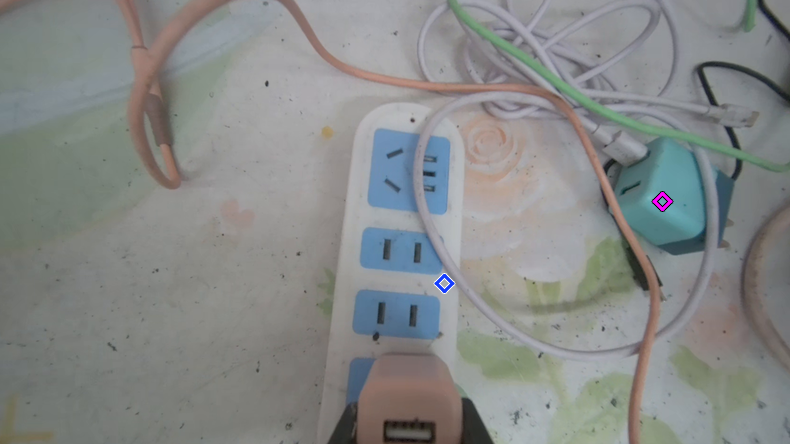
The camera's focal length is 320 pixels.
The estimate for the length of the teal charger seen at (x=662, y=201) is 5.6 centimetres.
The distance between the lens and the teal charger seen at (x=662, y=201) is 15.0 centimetres.
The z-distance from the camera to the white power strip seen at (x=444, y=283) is 13.1 centimetres.
